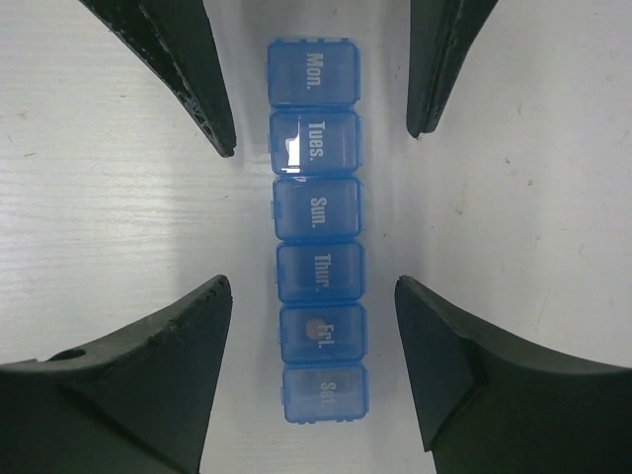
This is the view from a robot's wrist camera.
### would 2 inches of forward travel leave the gripper short of the narrow translucent-blue plastic pill organizer seen at (312,73)
yes

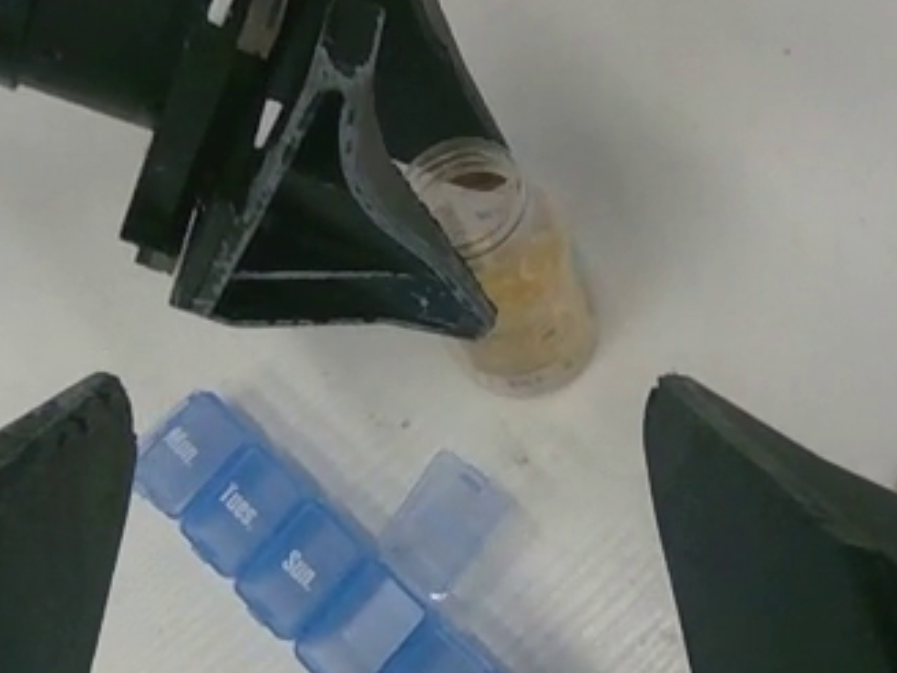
### would 1 inch of forward travel leave the gripper short of the pill organizer seen at (356,600)
yes

